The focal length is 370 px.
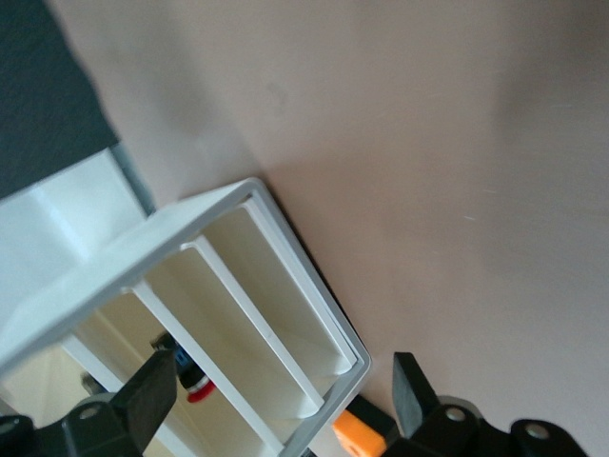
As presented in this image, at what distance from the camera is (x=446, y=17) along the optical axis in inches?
6.69

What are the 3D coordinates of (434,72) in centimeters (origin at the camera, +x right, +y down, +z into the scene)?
(6.6, -8.3, 19.0)

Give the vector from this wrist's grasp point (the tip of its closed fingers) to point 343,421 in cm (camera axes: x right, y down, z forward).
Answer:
(6.6, 23.2, 40.7)

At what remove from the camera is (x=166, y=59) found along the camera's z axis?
382 mm

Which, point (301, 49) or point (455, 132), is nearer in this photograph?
point (455, 132)

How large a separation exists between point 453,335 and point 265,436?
23.1cm

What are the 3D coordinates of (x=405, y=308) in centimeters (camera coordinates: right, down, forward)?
(9.2, 7.1, 34.5)

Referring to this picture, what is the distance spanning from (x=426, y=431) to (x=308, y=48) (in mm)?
226

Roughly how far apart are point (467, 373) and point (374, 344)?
0.412 feet

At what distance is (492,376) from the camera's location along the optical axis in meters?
0.309

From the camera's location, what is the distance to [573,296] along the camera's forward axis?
8.25 inches

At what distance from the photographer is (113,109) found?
60.7cm

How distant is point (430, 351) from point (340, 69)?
27.2cm

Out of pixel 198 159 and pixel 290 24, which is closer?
pixel 290 24

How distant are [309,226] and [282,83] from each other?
14.9 cm

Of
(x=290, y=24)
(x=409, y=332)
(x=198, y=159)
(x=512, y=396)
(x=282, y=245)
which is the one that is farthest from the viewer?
(x=198, y=159)

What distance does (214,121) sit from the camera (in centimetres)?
38.9

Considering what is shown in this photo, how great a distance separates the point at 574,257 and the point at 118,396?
8.69 inches

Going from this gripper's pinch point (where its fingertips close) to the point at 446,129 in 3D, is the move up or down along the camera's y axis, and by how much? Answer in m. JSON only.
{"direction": "up", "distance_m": 0.119}

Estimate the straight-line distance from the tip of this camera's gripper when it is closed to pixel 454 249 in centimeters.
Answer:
15.2

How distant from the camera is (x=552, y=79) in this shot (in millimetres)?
155

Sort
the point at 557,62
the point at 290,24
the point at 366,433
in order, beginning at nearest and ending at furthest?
the point at 557,62 → the point at 290,24 → the point at 366,433

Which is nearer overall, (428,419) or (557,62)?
(428,419)

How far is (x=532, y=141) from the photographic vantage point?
0.576 ft

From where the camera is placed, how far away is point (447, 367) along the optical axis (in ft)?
1.154

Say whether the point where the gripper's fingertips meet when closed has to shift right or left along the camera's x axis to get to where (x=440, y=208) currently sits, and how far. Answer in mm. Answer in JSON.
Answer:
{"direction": "right", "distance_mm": 97}

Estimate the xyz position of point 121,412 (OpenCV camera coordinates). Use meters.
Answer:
(-0.058, 0.056, 0.113)
